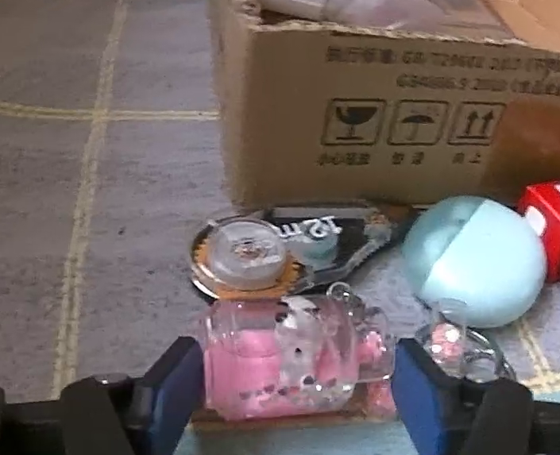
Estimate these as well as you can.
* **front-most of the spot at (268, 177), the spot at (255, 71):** the spot at (255, 71)
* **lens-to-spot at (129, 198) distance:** 220 mm
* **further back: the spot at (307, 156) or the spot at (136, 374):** the spot at (307, 156)
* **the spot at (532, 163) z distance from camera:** 228 mm
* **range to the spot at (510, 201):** 241 mm
